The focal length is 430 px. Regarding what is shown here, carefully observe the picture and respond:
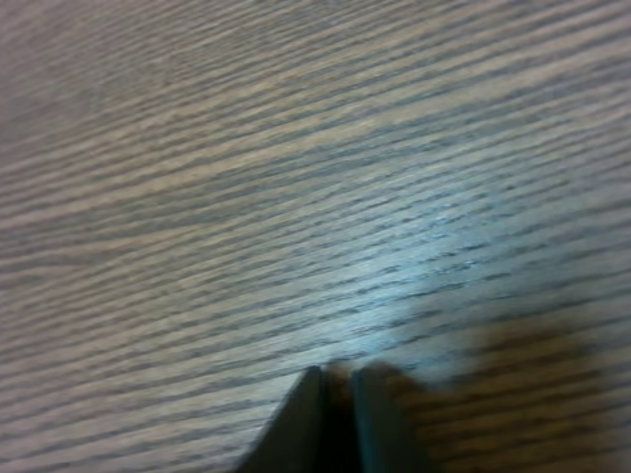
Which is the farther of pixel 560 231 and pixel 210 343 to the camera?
pixel 210 343

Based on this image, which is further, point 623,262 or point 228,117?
point 228,117

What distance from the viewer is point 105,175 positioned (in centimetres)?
13.9

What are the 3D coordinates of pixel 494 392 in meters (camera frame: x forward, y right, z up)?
(0.090, 0.039, -0.034)

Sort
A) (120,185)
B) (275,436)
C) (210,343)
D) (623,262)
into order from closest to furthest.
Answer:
(275,436) → (623,262) → (210,343) → (120,185)

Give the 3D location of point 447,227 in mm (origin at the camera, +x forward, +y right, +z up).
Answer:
(102, 32, 2)

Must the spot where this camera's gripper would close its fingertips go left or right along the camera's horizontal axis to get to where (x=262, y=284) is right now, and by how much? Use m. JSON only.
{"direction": "left", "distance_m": 0.019}

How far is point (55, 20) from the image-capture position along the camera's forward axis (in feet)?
0.542

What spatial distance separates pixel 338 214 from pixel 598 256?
0.061 m

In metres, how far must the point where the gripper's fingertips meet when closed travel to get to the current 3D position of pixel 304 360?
0.014

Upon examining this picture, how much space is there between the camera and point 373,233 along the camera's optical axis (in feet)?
0.352

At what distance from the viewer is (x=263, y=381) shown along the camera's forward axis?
0.107 metres

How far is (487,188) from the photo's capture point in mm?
101

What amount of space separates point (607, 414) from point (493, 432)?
0.90 inches

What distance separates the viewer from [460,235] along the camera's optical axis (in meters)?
0.100

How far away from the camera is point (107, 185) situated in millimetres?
138

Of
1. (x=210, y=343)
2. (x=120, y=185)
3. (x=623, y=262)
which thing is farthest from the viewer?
(x=120, y=185)

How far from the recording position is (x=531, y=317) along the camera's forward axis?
0.091 m

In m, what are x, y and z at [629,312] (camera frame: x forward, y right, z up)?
(0.086, 0.066, -0.016)

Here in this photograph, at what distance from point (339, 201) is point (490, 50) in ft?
0.184

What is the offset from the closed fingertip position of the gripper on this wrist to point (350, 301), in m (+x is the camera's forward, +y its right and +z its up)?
(0.010, 0.003, 0.018)

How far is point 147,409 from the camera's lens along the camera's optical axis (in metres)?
0.116

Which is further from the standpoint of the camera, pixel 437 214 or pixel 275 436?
pixel 437 214

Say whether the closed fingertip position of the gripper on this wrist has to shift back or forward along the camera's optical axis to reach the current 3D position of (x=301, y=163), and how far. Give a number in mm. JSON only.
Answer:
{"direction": "forward", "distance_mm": 24}

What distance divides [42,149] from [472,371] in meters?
0.154

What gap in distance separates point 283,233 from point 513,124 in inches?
2.55

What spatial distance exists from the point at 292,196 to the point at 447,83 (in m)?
0.051
